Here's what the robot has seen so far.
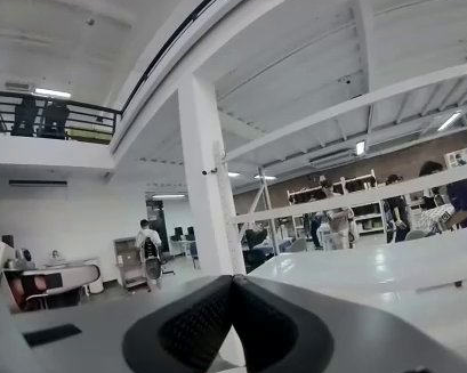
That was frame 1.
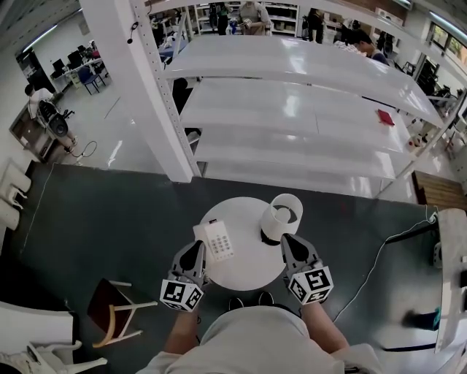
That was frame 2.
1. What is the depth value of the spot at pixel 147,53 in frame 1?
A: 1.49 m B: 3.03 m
B: 3.03 m
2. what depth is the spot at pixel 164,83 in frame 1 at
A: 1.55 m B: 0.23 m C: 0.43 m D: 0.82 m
A: 1.55 m
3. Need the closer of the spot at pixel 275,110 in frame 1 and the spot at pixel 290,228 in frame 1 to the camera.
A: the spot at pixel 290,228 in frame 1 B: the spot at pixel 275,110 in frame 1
B: the spot at pixel 275,110 in frame 1
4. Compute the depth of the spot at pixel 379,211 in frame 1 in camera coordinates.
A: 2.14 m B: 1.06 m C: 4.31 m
C: 4.31 m
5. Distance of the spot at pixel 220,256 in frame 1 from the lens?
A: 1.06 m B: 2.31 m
A: 1.06 m
